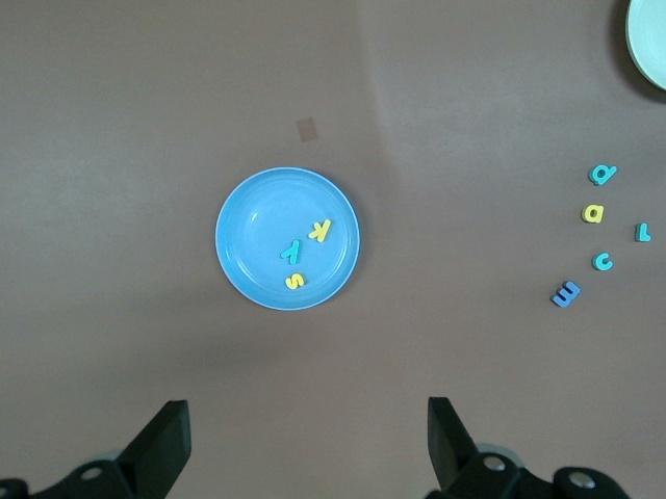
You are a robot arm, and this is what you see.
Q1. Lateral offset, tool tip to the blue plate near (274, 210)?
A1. The lateral offset of the blue plate near (274, 210) from the gripper fingertips is 78 millimeters to the left.

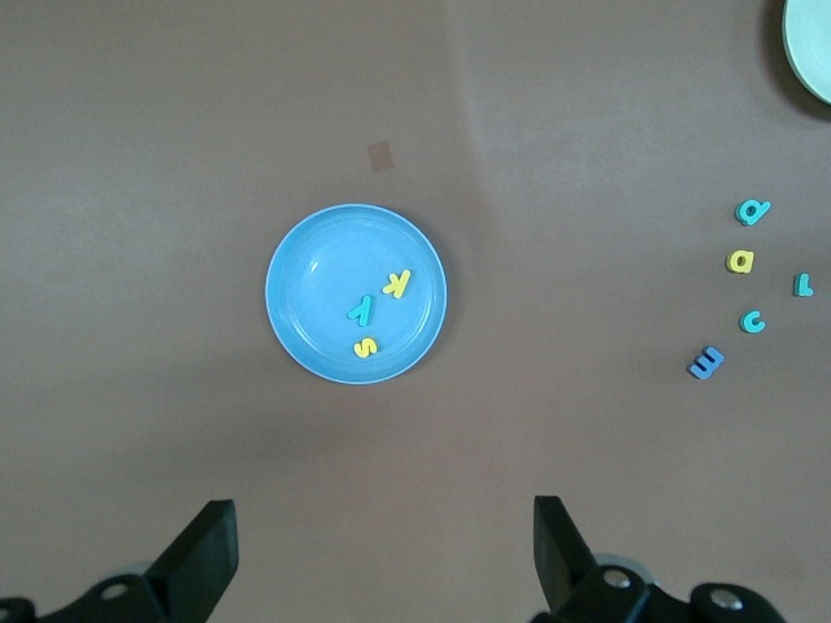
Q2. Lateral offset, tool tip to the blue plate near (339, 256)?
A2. The lateral offset of the blue plate near (339, 256) from the gripper fingertips is 80 millimeters to the left.

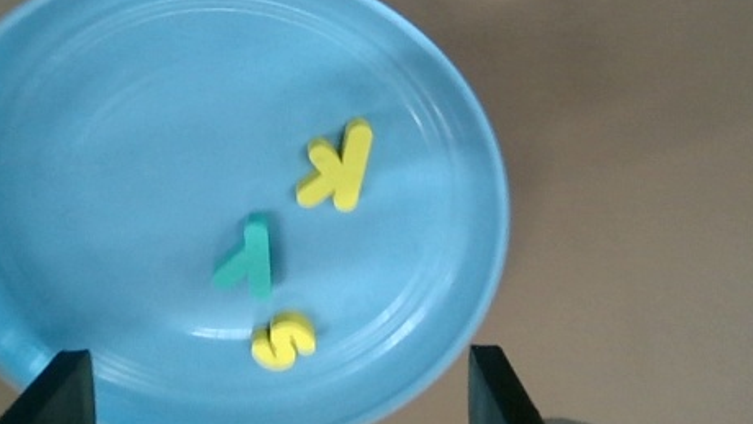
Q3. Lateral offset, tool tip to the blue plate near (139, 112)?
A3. The lateral offset of the blue plate near (139, 112) from the gripper fingertips is 53 millimeters to the left.

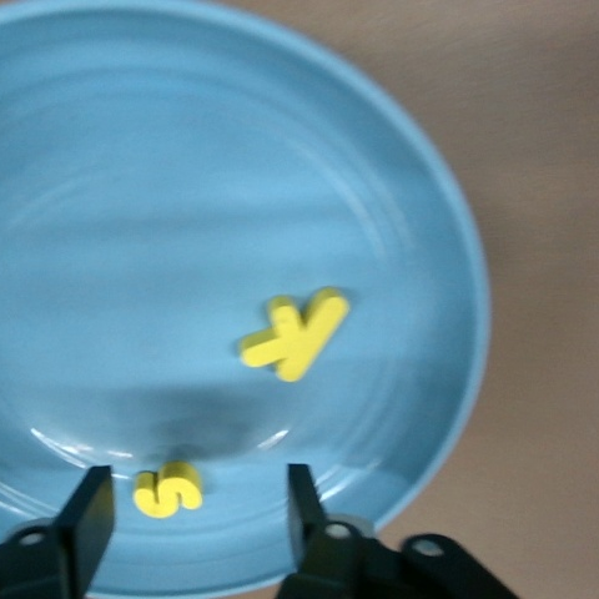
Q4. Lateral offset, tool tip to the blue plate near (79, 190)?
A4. The lateral offset of the blue plate near (79, 190) from the gripper fingertips is 32 millimeters to the left.

